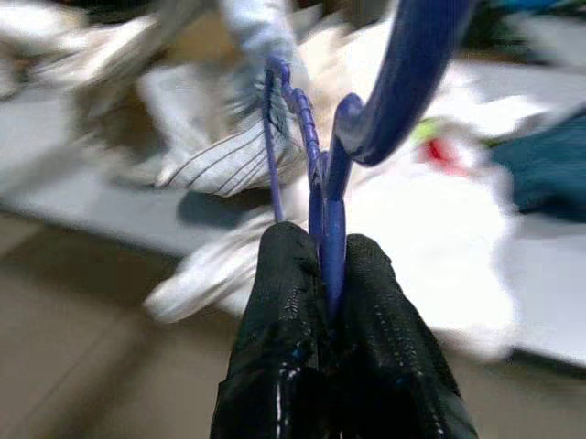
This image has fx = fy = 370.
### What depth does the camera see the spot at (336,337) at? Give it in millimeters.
70 millimeters

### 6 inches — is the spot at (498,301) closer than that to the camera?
Nope

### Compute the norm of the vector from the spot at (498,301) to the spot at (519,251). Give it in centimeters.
11.2 centimeters

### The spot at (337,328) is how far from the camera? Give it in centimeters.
7.0 centimeters

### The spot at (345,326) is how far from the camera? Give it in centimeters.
6.7 centimeters

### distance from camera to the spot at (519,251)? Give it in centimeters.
29.6 centimeters

